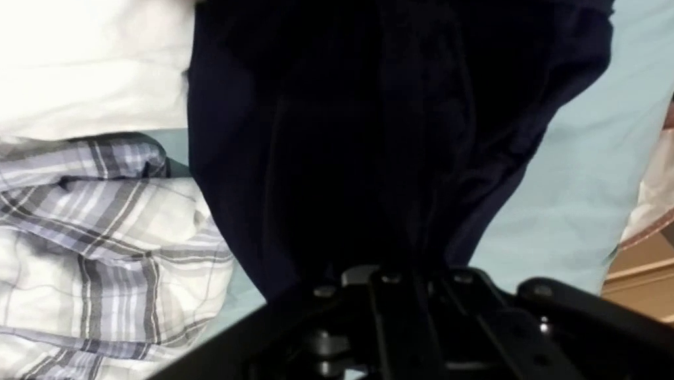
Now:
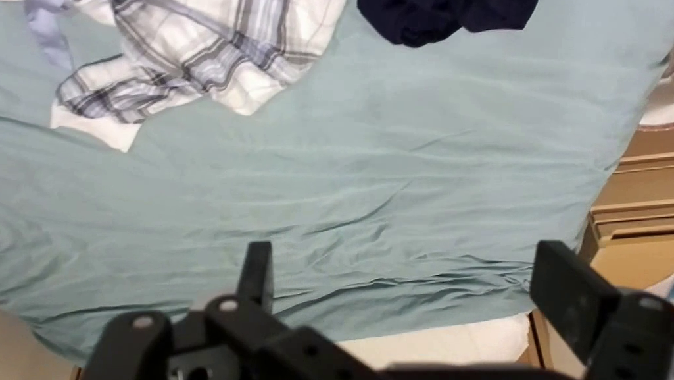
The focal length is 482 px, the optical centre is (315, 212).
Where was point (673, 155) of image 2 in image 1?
[626, 275]
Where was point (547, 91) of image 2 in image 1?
hidden
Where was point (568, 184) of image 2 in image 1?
hidden
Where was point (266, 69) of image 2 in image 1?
[142, 358]
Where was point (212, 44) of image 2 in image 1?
[56, 354]
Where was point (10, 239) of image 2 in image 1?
out of view
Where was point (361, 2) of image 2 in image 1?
[252, 268]
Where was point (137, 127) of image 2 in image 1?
out of view
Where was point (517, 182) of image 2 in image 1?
hidden
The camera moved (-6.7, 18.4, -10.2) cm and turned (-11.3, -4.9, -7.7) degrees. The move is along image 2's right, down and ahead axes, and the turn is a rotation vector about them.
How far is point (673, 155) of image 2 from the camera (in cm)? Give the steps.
Match in image 1: (626, 275)
Lens distortion: small
Corrected for the turn = (626, 275) rotated by (11.3, 4.9, 7.7) degrees = (677, 227)
Parallax in y = 227 - 155 = 72 px
Pixels from centre = 227 - 212 = 15 px
Depth = (focal length · move down - pixels from centre · move ahead) / parallax = (482 · 18.4 - 15 · (-10.2)) / 72 = (8868.8 - (-153)) / 72 = 9021.8 / 72 = 125.3 cm
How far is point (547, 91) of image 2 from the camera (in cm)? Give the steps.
Match in image 1: hidden, so can't triangulate
Estimated depth ≈ 64.0 cm
